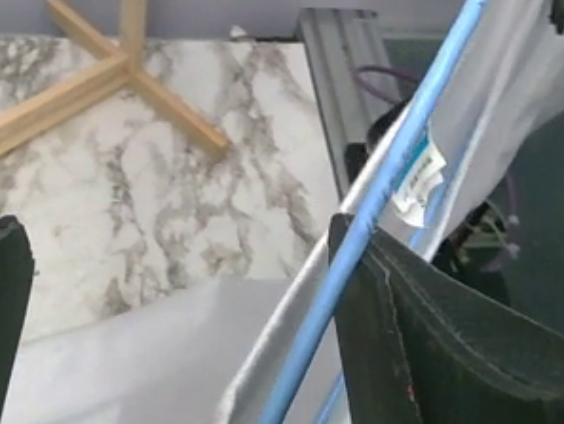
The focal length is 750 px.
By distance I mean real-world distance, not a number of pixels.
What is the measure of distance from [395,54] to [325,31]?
83mm

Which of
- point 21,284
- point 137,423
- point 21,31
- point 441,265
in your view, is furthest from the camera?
point 21,31

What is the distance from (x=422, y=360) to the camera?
92 millimetres

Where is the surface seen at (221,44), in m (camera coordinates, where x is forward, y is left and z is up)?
(0.805, 0.067, 0.184)

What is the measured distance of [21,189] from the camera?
0.650 meters

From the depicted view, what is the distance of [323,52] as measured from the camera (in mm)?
825

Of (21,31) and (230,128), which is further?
(21,31)

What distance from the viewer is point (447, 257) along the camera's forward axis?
26.70 inches

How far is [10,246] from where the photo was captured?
133 millimetres

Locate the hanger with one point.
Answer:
(401, 147)

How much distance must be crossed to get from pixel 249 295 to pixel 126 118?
0.223m

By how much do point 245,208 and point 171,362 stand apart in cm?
16.4

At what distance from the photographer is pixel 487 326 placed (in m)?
0.092

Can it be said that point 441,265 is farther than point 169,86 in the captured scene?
No

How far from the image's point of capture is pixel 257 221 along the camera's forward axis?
2.223ft

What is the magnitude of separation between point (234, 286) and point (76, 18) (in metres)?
0.342

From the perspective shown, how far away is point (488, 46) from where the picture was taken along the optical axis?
8.83 inches

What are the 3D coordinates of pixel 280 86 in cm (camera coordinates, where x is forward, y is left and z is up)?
(78.2, 0.3, 13.3)
